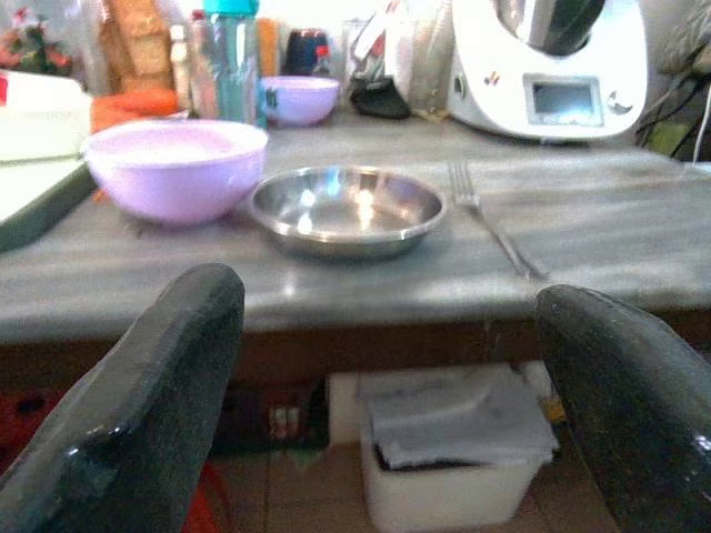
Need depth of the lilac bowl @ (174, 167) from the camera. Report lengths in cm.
31.4 cm
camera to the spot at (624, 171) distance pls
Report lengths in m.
0.578 m
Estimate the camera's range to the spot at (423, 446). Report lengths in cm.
75.6 cm
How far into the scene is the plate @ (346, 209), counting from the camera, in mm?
404 mm
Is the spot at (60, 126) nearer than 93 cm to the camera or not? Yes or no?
yes
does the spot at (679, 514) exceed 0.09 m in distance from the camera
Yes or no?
no
